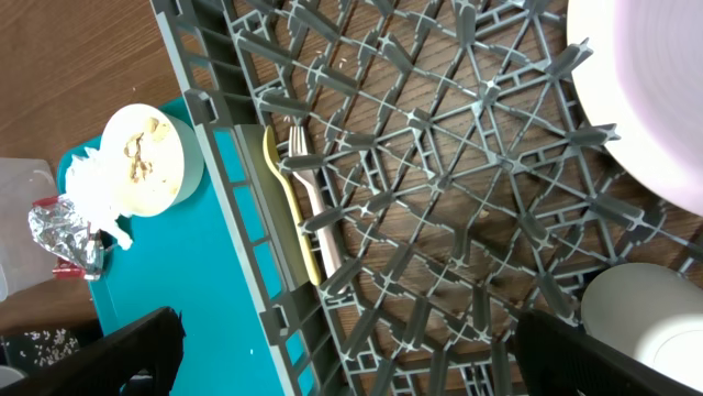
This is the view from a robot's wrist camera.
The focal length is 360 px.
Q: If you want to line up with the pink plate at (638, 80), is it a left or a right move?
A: Hmm, right.
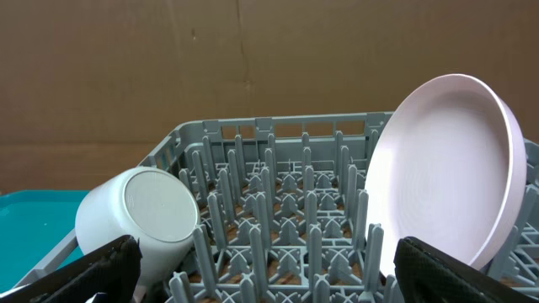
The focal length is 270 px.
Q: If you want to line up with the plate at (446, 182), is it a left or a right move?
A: Hmm, right.
